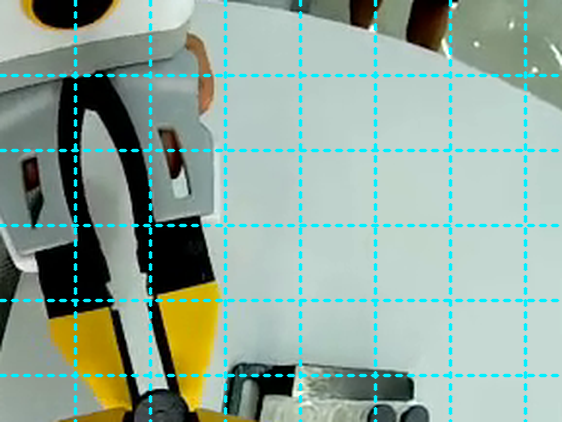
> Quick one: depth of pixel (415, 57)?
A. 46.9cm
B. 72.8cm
A
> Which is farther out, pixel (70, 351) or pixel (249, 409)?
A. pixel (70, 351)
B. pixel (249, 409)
B
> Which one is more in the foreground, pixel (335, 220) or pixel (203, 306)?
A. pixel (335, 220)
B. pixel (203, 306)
B
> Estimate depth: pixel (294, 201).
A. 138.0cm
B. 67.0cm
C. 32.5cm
C
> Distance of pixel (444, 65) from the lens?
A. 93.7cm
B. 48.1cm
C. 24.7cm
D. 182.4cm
B
